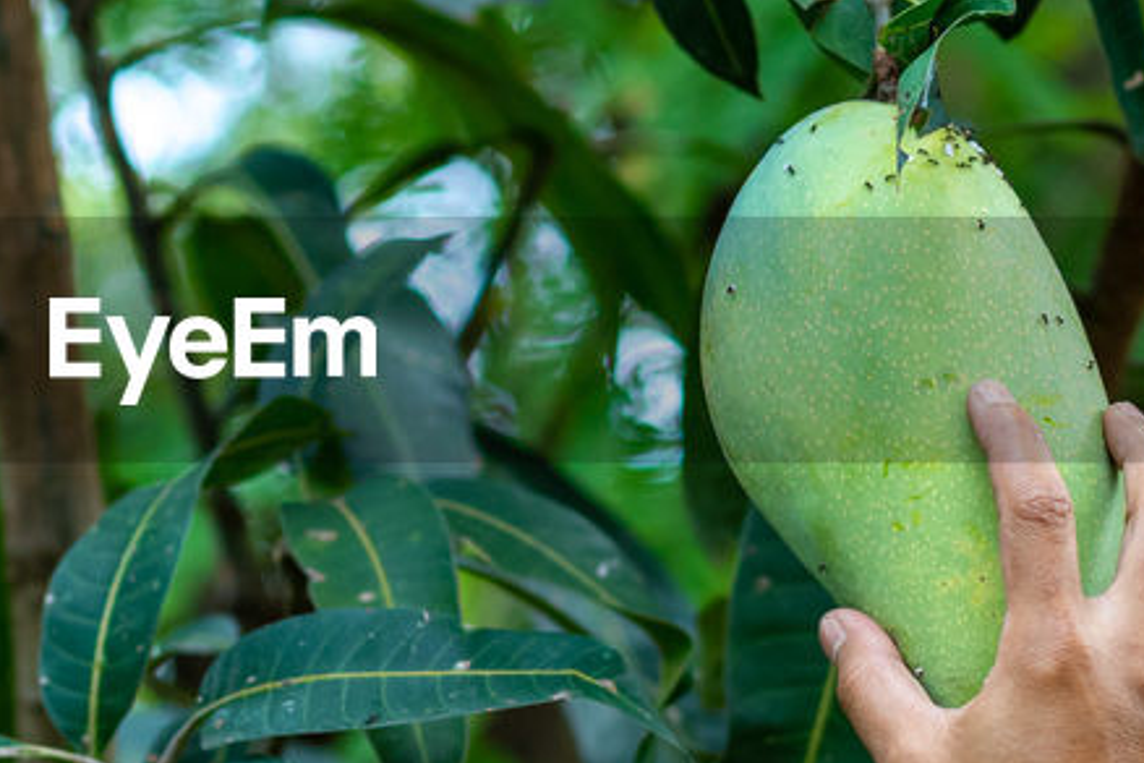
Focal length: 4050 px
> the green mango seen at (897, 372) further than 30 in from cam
yes
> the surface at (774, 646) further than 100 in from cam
no
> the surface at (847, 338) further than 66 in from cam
no
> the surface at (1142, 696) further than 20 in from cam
yes
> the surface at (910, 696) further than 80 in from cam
no
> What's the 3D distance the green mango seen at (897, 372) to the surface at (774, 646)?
Somewhere around 31.1 cm.
